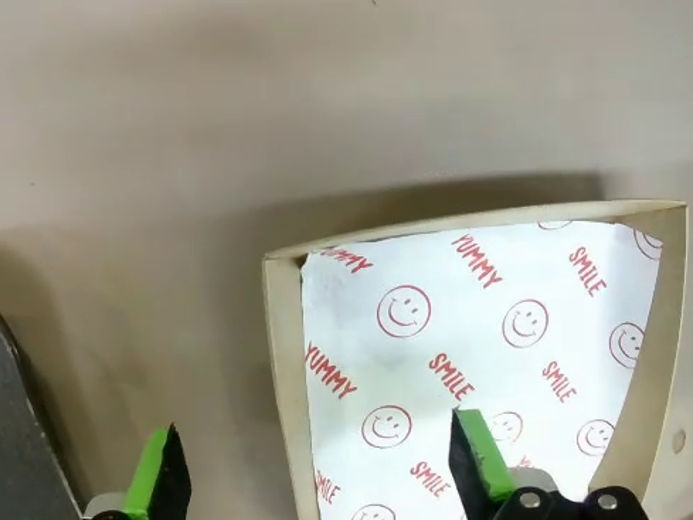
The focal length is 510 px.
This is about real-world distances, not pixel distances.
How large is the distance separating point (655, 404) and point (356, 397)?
0.367 ft

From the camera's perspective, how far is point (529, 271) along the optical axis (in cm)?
16.7

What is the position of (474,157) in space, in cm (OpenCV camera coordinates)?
(4.0, -3.2, 15.6)

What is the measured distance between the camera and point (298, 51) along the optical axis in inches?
5.60

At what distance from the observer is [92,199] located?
144 mm

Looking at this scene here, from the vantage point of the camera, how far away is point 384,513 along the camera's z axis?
185mm

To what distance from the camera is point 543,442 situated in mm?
187

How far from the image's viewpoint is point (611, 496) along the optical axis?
3.45 inches

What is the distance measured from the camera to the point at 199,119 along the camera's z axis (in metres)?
0.143

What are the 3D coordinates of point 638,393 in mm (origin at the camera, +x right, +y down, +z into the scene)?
(112, 51, 171)

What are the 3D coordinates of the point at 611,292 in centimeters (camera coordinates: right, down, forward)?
(9.9, 1.2, 17.3)

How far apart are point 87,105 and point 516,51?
0.444 feet

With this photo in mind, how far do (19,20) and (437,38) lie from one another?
0.133 m

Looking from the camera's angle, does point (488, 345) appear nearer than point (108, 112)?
No

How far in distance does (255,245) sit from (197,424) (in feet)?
0.218

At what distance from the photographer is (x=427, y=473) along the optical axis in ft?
0.598

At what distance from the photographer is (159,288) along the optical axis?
153mm

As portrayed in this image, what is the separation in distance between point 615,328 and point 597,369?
1.8 cm

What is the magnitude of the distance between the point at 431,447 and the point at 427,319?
0.051 meters
